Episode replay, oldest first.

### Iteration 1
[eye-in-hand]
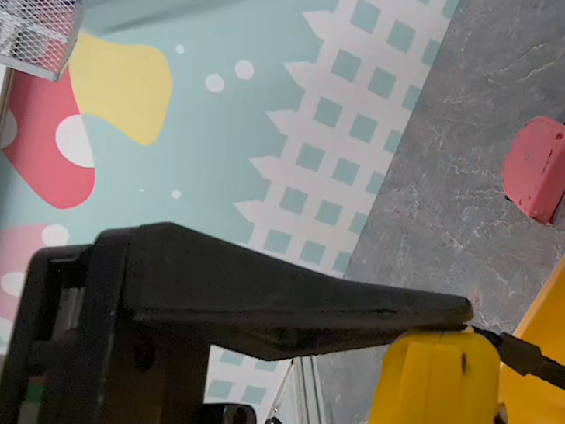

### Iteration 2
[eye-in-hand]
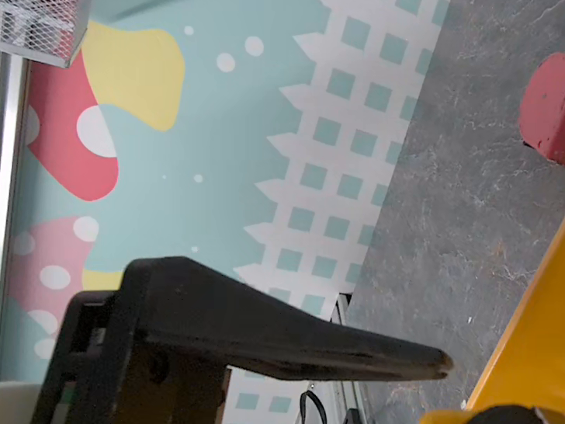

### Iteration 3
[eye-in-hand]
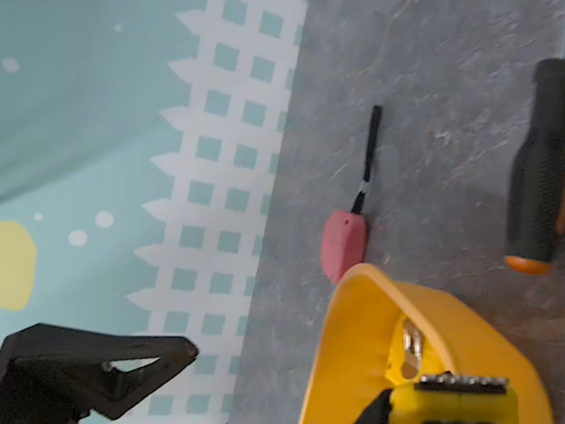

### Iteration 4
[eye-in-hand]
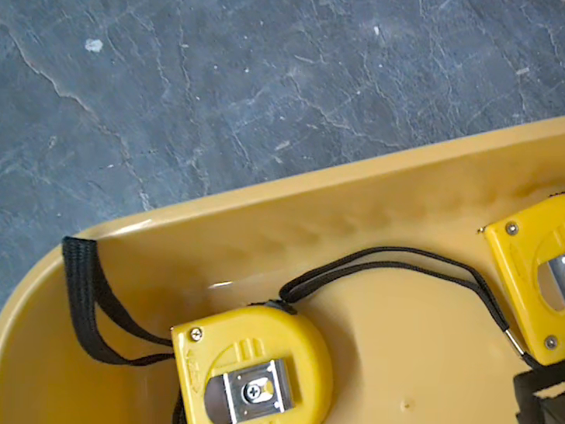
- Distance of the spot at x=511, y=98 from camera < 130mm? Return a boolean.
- False
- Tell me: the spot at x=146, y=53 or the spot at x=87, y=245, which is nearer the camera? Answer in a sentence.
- That's the spot at x=87, y=245.
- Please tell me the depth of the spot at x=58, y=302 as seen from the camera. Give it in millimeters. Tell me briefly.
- 200mm or so.
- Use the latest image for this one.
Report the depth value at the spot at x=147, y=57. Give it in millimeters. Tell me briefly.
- About 274mm.
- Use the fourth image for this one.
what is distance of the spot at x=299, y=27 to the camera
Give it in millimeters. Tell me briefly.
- Close to 254mm.
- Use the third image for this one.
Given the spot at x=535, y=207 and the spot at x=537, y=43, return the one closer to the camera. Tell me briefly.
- The spot at x=535, y=207, it seems.
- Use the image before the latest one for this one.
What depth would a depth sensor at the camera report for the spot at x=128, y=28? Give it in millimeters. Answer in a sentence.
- I'd estimate 756mm.
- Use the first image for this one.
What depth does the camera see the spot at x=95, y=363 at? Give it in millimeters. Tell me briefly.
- Roughly 128mm from the viewpoint.
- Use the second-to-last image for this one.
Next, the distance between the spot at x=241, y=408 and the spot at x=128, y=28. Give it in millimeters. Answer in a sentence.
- That's roughly 478mm.
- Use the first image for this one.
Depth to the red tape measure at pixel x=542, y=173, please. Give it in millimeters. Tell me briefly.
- About 304mm.
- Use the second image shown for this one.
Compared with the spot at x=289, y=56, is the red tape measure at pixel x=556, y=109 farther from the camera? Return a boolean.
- False
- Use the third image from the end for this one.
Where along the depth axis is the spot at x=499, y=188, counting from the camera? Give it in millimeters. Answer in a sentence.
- The depth is 379mm.
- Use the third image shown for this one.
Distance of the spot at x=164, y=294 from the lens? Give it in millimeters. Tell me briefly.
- Around 822mm.
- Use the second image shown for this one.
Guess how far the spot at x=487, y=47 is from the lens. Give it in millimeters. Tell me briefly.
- About 453mm from the camera.
